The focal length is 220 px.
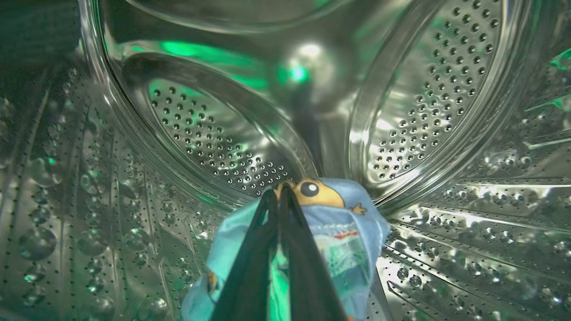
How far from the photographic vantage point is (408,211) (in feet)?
0.91

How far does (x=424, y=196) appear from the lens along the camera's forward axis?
269 mm

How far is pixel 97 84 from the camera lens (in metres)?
0.20
